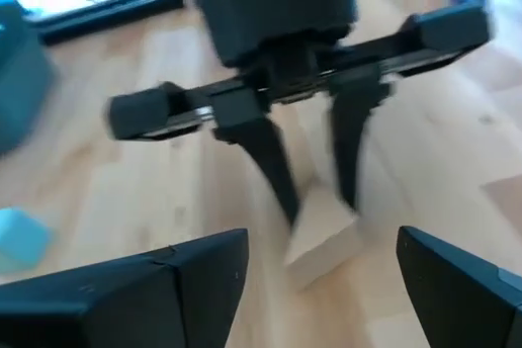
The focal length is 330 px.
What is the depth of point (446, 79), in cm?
25.8
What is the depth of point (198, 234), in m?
0.205
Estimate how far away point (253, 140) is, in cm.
16.3
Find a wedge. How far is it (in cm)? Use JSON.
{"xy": [318, 248], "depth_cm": 16.4}
